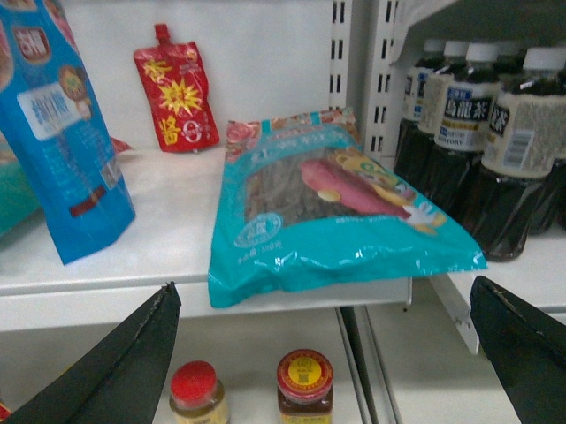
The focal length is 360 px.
how far from the teal snack packet at (51, 123) are the gripper tips right now
a: 21.9 inches
b: 10.8 inches
c: 7.6 inches
d: 15.4 inches
b
What about the teal noodle packet at (313, 215), within 10 inches of the jaw tips?
a: Yes
b: No
a
